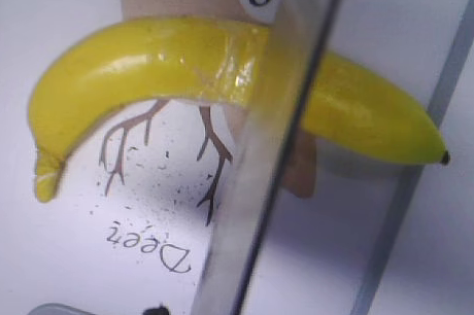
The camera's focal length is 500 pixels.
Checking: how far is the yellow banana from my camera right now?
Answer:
8.3 inches
